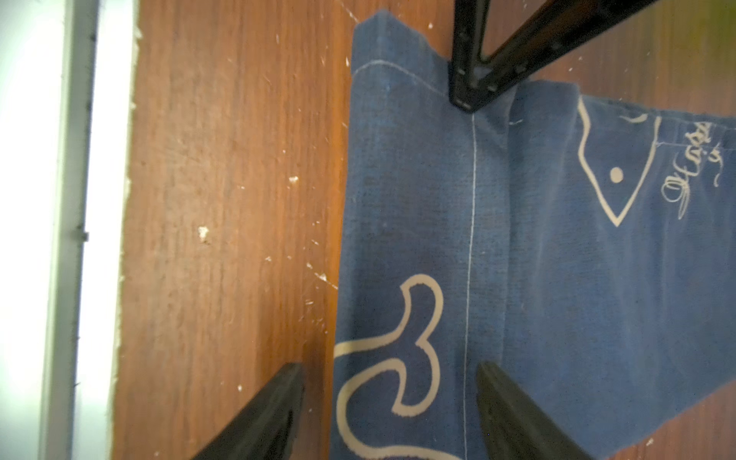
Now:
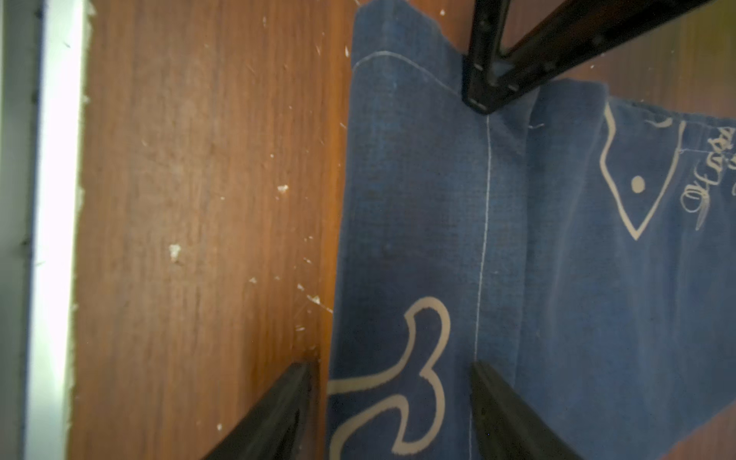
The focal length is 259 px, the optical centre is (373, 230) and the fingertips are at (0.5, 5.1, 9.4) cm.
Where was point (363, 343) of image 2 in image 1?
[365, 309]
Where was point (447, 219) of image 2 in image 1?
[438, 205]
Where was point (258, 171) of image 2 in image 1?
[272, 165]
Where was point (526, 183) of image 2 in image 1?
[508, 173]
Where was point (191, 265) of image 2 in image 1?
[217, 245]
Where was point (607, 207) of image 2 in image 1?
[587, 196]
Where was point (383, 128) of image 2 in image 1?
[378, 124]
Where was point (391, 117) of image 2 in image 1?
[385, 115]
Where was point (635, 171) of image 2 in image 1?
[613, 162]
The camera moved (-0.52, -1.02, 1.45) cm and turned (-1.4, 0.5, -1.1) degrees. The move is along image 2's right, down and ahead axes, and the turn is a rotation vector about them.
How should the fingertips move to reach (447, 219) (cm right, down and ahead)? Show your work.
Same point in image 1: (438, 205)
Lens distortion: small, but non-square pixels can throw off triangulation
Estimated depth ~ 11.9 cm
Right of the camera = (x - centre x) * depth / focal length = (447 - 373) * 11.9 / 259 = 3.4 cm
Down from the camera = (y - centre y) * depth / focal length = (219 - 230) * 11.9 / 259 = -0.5 cm
Offset = (right, down, depth) - fingertips = (3.4, -0.5, 11.9) - (0.5, 5.1, 9.4) = (2.9, -5.6, 2.5) cm
Between the fingers? no
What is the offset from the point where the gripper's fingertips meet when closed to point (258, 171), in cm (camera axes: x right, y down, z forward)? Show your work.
Same point in image 1: (272, 165)
Lens distortion: small
With the camera's turn undone = (272, 165) rotated by (1.4, -0.5, 1.1) degrees = (270, 156)
Disparity in y = 156 - 171 = -15 px
Pixels from centre = 156 - 230 = -74 px
Depth = (focal length * move down - pixels from centre * move ahead) / disparity = (259 * (-1.02) - (-74) * 1.45) / (-15) = (-264.18 - (-107.3)) / (-15) = -156.88 / (-15) = 10.5 cm
Right of the camera ~ -4.7 cm
Down from the camera ~ -2.2 cm
Offset = (right, down, depth) - fingertips = (-4.7, -2.2, 10.5) - (0.5, 5.1, 9.4) = (-5.2, -7.3, 1.1) cm
Between the fingers? no
